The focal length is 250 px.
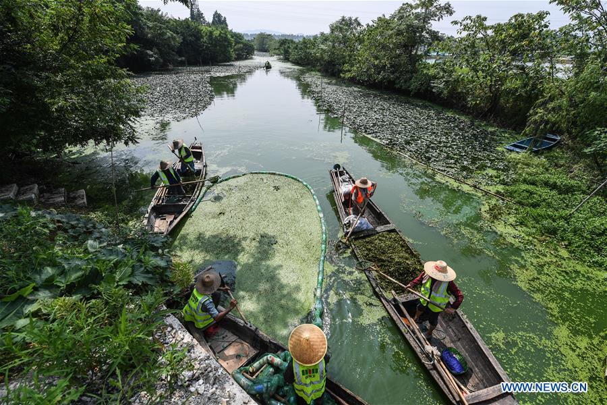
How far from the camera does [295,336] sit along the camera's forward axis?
3.09 metres

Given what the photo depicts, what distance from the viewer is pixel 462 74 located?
1728cm

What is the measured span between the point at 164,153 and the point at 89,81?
455 cm

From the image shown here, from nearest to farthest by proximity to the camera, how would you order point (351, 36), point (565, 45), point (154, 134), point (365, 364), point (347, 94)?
point (365, 364) → point (565, 45) → point (154, 134) → point (347, 94) → point (351, 36)

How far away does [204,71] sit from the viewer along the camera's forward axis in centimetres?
3909

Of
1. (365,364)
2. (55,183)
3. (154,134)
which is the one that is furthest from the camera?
(154,134)

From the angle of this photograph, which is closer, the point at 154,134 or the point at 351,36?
the point at 154,134

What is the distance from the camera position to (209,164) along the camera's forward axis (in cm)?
1147

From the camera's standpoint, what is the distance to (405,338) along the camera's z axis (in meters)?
4.52

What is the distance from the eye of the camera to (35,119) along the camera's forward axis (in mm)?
6922

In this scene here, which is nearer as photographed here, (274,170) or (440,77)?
(274,170)

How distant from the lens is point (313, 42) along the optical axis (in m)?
46.3

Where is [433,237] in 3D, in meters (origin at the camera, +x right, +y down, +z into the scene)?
(3.86, 1.03, 7.41)

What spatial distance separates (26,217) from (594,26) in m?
18.1

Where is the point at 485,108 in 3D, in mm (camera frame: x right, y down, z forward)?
(12529, -6462, 17125)

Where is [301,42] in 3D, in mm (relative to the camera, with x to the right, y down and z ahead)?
(-505, -34287, 53375)

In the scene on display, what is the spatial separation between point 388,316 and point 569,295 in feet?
14.2

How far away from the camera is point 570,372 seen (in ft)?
14.2

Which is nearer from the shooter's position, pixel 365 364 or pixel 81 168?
pixel 365 364

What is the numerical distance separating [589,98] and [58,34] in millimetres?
17984

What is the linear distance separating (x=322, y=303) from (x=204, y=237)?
12.5ft

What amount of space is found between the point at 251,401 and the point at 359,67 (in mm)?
30869

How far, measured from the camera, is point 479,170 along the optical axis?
10.9 meters
